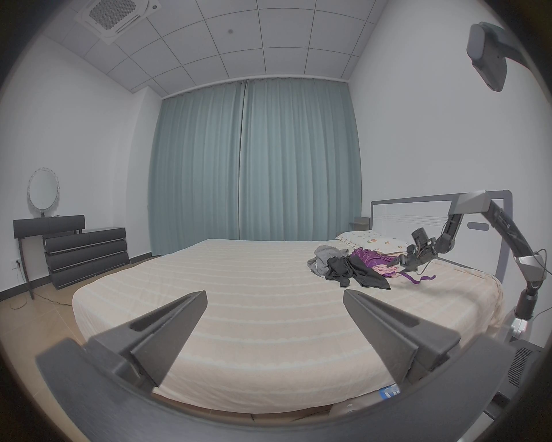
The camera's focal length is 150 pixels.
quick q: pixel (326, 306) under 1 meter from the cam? Yes
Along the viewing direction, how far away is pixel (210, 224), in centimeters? ~198.6 centimeters
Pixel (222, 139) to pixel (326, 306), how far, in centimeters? ~225.8 centimeters
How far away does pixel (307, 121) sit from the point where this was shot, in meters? ~1.852 meters
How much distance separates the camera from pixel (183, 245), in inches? ~80.2 inches
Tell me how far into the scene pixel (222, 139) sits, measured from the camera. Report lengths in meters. ~1.902 meters
